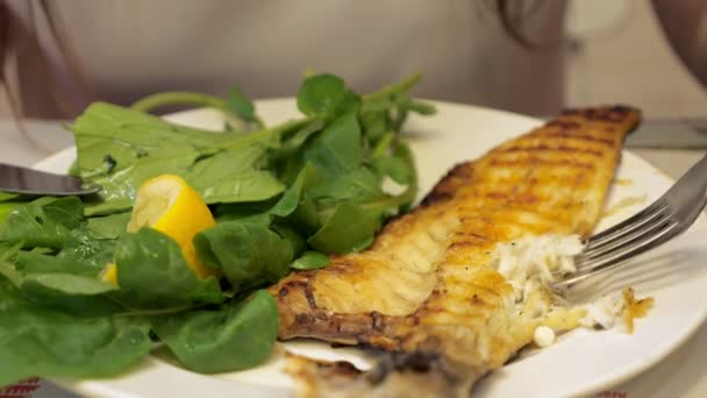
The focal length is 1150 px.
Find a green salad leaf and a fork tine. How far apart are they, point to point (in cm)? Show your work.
Green salad leaf: pixel (222, 334), depth ≈ 35.0 cm
Fork tine: pixel (627, 251), depth ≈ 38.9 cm
Difference across the image ≈ 13.5 cm
Depth difference = 38.9 - 35.0 = 3.9 cm
Distance = sqrt(difference across the image^2 + depth difference^2) = sqrt(13.5^2 + 3.9^2) = 14.1 cm
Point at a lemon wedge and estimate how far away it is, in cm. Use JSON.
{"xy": [170, 219], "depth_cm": 38.0}
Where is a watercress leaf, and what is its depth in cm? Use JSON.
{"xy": [170, 150], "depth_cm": 46.3}
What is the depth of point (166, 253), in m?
0.360
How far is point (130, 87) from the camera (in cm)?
62.0
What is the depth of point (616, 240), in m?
0.396
